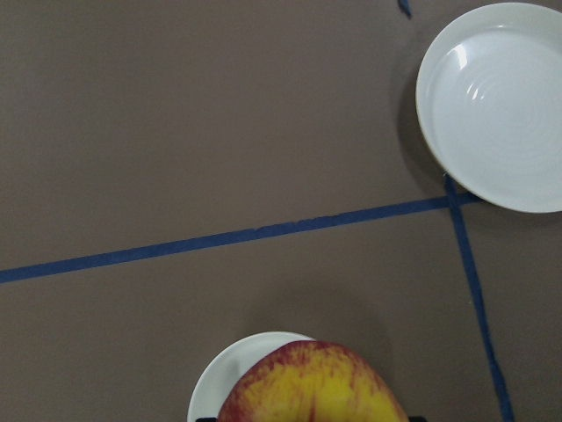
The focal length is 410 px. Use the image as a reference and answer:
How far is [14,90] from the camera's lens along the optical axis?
341 millimetres

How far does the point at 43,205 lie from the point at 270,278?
0.192 metres

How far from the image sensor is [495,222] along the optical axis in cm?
33.8

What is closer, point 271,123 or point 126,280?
point 126,280

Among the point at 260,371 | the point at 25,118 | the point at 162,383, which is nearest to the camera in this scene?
the point at 260,371

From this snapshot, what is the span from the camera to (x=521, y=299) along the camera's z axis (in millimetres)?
330

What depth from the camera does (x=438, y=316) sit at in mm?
325

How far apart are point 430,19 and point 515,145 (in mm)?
133

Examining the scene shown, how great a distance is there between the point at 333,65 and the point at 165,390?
0.976 ft

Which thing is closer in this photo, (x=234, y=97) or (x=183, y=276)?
(x=183, y=276)

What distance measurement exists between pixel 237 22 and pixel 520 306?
335mm

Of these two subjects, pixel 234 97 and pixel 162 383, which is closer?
pixel 162 383

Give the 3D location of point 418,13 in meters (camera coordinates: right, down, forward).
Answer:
(0.121, -0.177, 0.361)

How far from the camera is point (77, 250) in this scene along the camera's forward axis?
1.065 ft

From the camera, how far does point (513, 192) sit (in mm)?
333

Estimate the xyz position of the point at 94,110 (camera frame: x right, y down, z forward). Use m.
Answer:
(-0.156, -0.086, 0.340)

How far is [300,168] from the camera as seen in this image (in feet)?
1.113

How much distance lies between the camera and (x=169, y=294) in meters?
0.322

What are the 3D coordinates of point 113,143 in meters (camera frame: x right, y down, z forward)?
(-0.138, -0.057, 0.337)

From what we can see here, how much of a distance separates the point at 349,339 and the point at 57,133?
291 mm

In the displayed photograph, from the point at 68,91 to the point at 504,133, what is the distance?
36.8 centimetres

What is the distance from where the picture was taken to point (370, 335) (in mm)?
322

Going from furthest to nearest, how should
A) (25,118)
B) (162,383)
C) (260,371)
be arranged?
(25,118), (162,383), (260,371)
